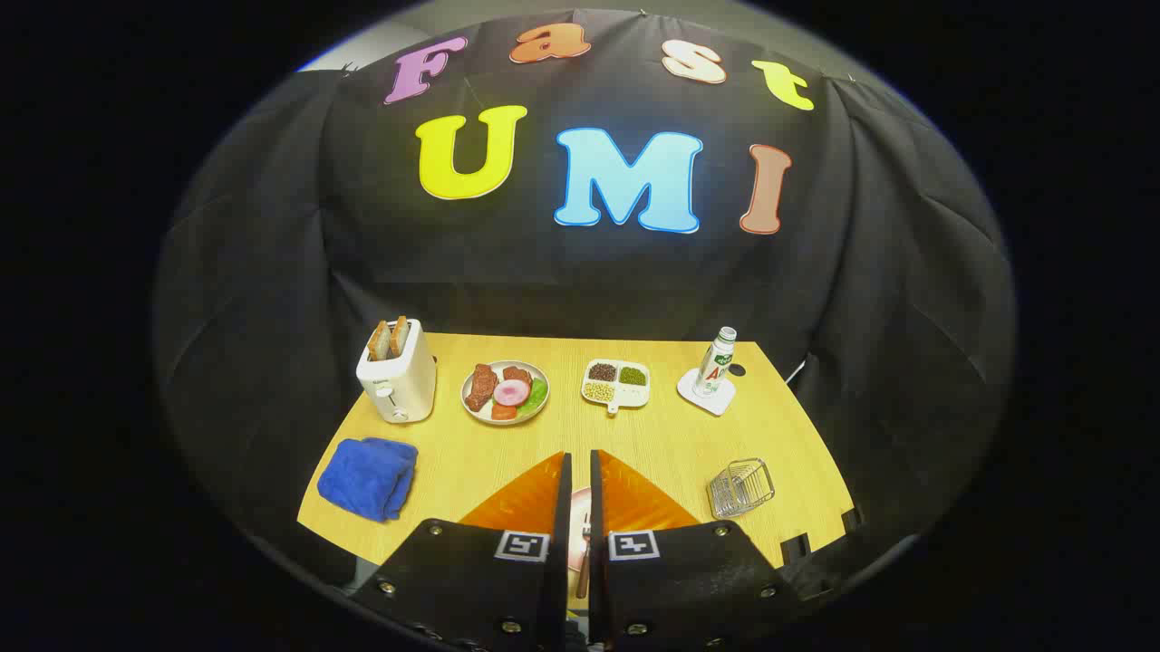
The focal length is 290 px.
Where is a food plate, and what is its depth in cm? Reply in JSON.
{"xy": [630, 395], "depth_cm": 63.5}
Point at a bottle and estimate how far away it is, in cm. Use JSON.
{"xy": [719, 356], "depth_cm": 59.5}
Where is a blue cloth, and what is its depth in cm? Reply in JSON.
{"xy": [376, 481], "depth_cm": 30.4}
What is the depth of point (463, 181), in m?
0.553
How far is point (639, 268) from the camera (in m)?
0.739
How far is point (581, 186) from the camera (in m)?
0.600
